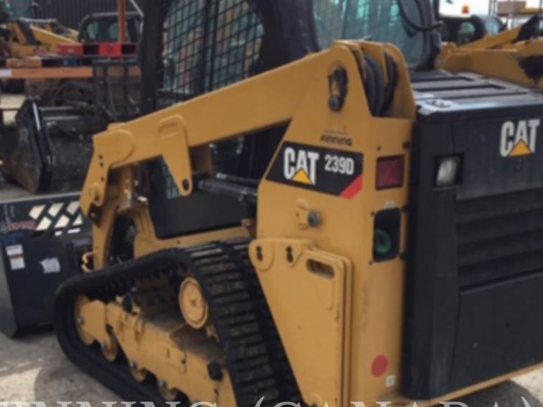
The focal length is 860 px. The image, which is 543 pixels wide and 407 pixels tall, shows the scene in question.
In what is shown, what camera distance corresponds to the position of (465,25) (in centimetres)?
1180

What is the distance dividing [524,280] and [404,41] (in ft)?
4.31

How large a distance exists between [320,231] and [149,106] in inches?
63.3

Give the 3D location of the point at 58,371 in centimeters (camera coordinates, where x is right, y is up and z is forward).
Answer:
(-121, -96, 485)

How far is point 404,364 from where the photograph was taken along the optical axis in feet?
11.1

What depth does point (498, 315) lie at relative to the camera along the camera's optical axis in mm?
3524

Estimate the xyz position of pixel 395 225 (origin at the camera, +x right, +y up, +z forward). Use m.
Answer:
(0.46, -0.08, 3.22)

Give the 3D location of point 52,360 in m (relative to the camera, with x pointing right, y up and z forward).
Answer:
(-1.29, -0.93, 5.02)

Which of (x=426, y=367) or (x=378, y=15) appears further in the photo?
(x=378, y=15)

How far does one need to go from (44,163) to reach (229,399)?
6.72 metres

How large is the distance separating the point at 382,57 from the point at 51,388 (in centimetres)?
267

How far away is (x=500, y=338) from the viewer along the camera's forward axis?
356 cm

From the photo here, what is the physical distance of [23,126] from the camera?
33.5 feet

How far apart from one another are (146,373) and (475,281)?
6.12 ft

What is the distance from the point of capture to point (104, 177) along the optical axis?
458 centimetres

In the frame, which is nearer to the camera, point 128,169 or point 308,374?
point 308,374

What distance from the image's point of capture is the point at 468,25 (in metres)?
11.4

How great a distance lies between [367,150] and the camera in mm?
3084

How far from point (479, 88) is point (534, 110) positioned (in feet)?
1.30

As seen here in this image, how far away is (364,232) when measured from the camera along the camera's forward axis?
124 inches

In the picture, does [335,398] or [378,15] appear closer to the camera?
[335,398]
